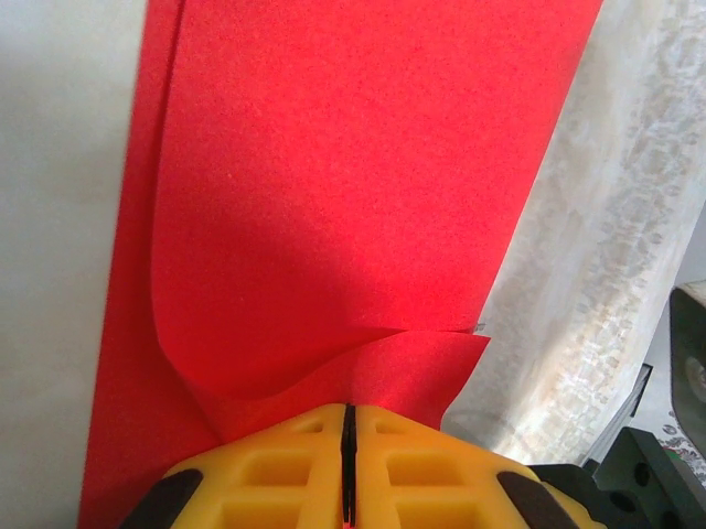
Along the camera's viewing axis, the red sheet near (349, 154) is 7 cm out.
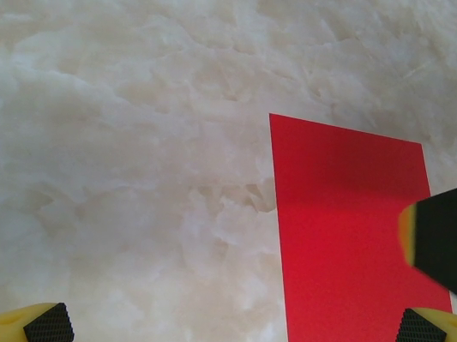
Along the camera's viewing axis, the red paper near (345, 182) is 29 cm out.
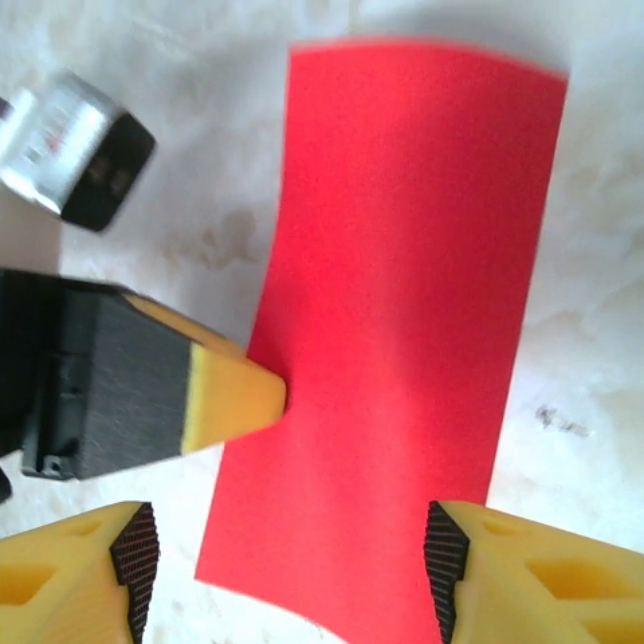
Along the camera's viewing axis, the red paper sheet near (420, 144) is 16 cm out.
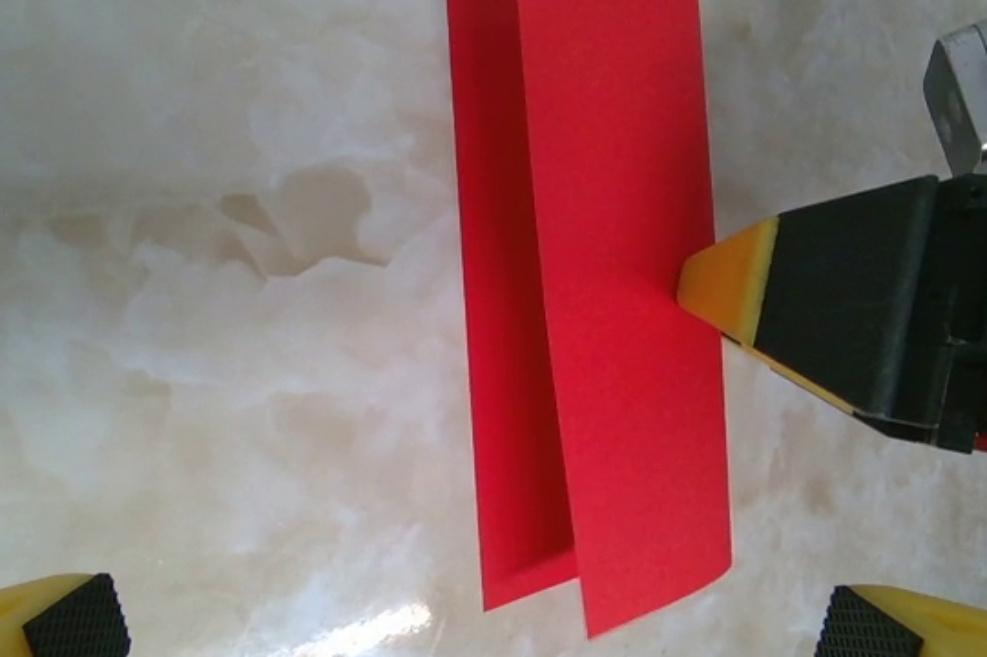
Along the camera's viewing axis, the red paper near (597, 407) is 21 cm out.
